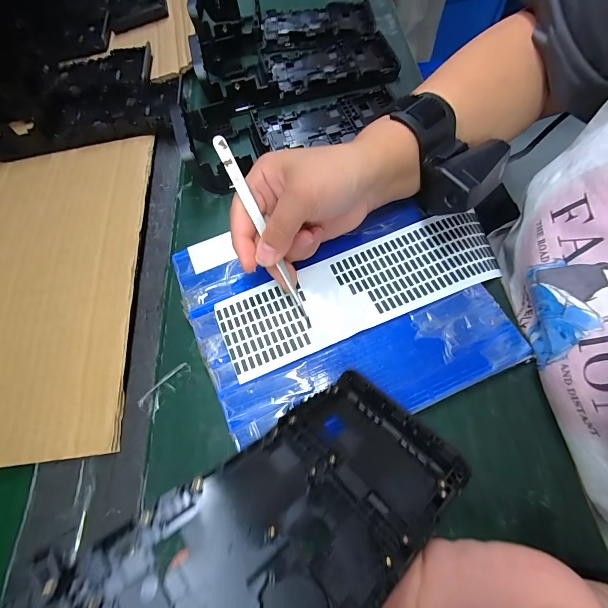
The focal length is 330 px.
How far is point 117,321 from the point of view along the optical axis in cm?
24.7

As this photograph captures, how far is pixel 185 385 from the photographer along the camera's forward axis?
0.236 metres

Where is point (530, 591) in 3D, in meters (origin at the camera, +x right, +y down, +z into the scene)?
(0.070, 0.089, 0.102)

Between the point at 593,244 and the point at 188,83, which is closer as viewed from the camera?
the point at 593,244

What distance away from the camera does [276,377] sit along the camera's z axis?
222 mm

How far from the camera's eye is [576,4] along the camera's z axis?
0.219 meters

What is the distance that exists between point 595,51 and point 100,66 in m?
0.492

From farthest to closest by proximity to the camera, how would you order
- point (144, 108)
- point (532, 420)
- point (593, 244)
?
1. point (144, 108)
2. point (532, 420)
3. point (593, 244)

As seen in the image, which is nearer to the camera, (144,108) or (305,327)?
(305,327)

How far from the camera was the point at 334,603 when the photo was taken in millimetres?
107

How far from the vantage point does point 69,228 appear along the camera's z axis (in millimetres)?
289

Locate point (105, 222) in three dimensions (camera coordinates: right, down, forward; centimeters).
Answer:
(-17.4, -7.1, 28.7)

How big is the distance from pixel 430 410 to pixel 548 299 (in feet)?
0.328

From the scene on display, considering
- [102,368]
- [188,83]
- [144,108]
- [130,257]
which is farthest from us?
[188,83]

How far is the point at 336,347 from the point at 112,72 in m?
0.425

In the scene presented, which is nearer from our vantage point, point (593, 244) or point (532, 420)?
point (593, 244)

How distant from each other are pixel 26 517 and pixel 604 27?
0.486 metres

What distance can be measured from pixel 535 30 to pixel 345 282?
0.769ft

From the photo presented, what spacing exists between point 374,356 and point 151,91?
0.374m

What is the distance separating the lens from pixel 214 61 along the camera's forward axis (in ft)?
1.217

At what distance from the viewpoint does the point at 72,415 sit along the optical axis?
0.224m

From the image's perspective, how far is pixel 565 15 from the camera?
0.737ft

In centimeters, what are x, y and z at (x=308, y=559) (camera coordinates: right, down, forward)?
(0.1, 9.1, 11.7)
